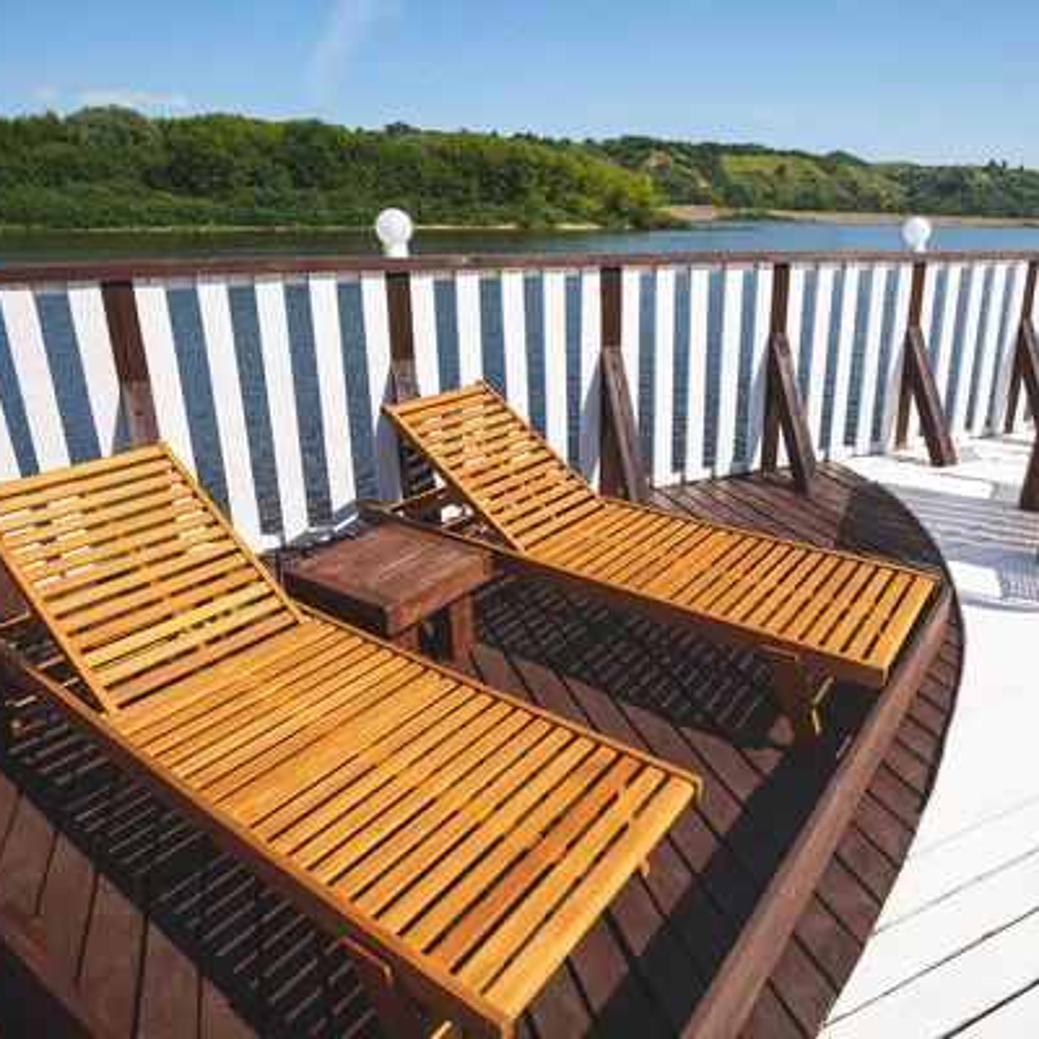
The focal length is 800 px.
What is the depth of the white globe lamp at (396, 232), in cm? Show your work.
Opposite edges: (393, 207), (393, 258)
True span ≈ 26.8 cm
Span in pixels = 258 − 207 = 51 px
Depth = focal length × true span / span in pixels = 800 × 26.8 / 51 = 420.4 cm
